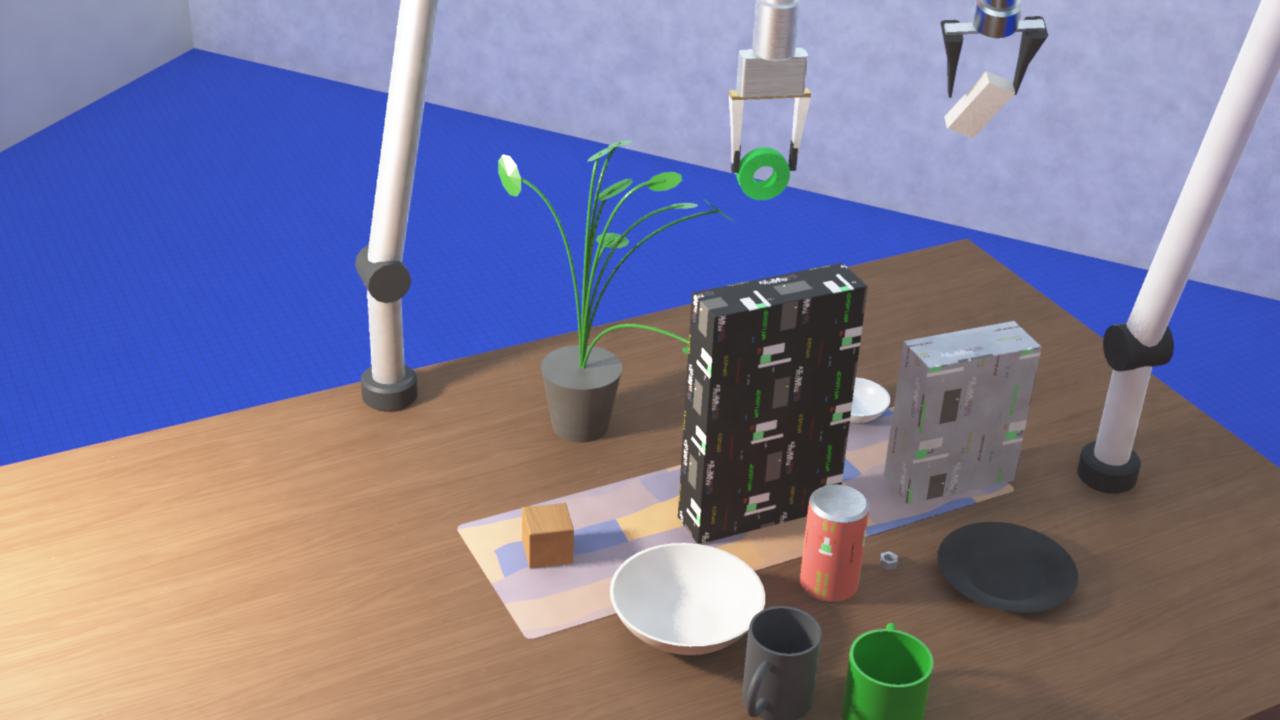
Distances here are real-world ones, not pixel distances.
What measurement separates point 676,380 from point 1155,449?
2.066 feet

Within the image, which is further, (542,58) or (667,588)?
(542,58)

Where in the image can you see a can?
(834, 543)

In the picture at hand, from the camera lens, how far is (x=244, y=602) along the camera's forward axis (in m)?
1.805

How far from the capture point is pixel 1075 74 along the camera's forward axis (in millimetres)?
4170

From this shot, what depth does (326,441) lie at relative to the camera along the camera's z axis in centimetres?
206.2

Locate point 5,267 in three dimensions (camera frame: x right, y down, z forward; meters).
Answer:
(-1.600, -0.233, 4.132)

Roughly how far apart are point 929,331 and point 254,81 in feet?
10.995

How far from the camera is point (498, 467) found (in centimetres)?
203.0

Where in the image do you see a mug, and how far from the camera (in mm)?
[887, 666], 1709 mm

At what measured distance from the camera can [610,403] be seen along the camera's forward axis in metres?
2.062

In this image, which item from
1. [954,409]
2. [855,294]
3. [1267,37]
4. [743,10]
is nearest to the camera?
[1267,37]

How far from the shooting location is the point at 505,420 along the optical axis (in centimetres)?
211.5

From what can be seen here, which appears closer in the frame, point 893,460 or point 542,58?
point 893,460

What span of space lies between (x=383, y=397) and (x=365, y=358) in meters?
1.768

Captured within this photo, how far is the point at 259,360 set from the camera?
3.820m

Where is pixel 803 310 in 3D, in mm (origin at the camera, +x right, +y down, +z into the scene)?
(179, -54, 1794)

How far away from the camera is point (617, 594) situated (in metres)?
1.782

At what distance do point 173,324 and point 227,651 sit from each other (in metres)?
2.335
